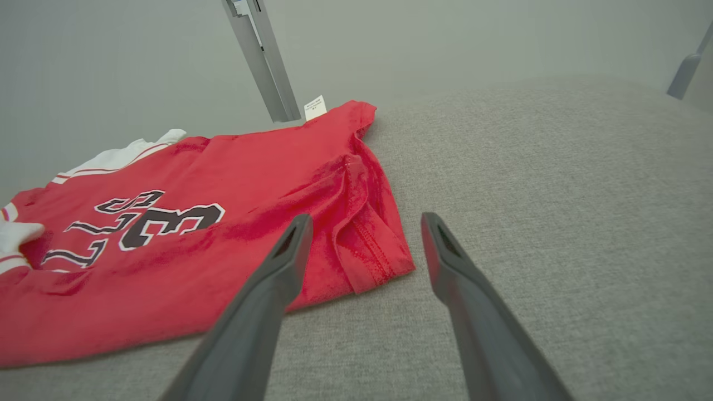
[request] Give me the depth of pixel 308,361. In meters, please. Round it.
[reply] 0.14m
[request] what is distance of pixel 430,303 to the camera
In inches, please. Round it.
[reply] 6in
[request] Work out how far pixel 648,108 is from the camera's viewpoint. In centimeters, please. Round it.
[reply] 26cm
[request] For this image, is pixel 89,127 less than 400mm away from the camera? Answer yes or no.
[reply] no
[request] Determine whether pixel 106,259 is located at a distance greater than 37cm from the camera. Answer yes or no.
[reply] no
